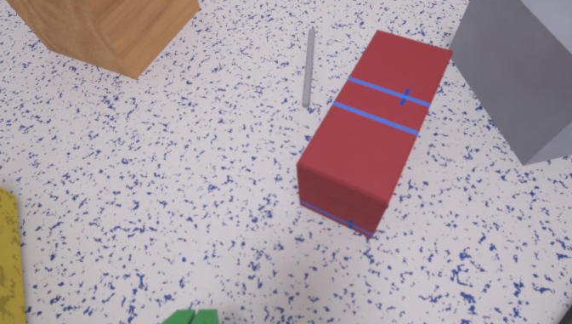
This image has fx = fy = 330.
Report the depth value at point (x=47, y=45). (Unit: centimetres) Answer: Approximately 18.7 cm.
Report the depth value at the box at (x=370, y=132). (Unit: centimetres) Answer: Approximately 10.6 cm.
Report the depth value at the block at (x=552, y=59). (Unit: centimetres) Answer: Approximately 10.9 cm.
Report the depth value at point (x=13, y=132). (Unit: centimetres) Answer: Approximately 16.1 cm.
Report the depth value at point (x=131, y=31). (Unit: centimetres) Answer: Approximately 16.1 cm.
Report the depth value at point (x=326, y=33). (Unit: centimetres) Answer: Approximately 18.2 cm.
